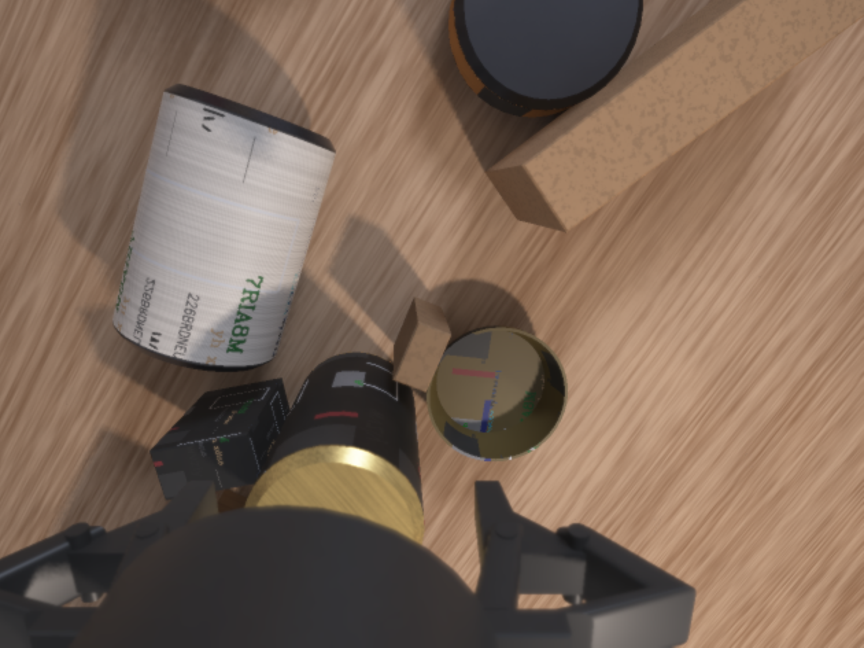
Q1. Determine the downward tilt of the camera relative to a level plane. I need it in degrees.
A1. 76

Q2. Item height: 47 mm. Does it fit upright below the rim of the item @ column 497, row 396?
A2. No

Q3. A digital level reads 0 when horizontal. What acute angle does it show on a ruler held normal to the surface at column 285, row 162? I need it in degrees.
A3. 51

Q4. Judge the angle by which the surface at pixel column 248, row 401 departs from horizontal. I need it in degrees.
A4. 90

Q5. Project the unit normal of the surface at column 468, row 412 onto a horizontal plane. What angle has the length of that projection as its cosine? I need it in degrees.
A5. 90

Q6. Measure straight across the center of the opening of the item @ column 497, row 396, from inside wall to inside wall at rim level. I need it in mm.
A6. 71

